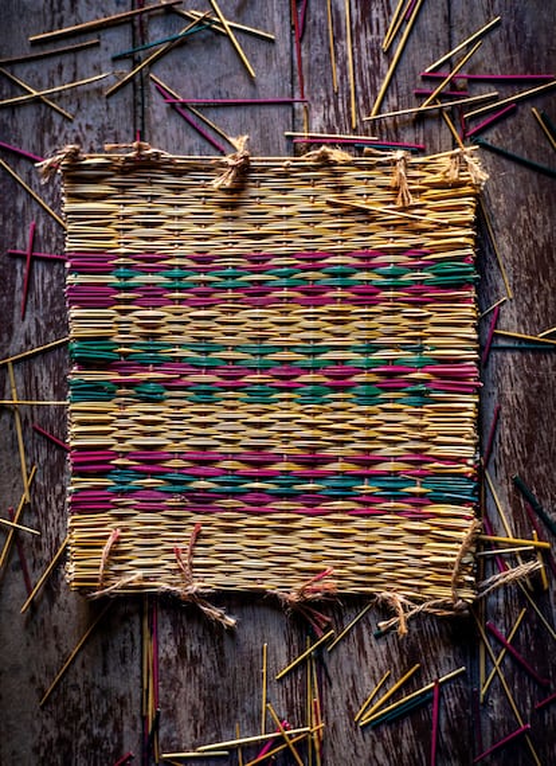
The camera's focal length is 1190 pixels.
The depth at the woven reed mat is 606 mm.
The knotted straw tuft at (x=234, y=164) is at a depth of 599 mm.
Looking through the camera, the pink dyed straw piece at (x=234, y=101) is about 623 mm away.
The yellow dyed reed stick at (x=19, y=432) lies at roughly 624 mm from the camera.
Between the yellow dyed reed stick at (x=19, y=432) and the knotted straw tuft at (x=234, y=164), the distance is 179 mm.
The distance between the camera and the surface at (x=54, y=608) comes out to 619 mm.
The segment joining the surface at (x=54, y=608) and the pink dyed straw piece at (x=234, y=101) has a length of 281 mm.
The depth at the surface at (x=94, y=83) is 630 mm.
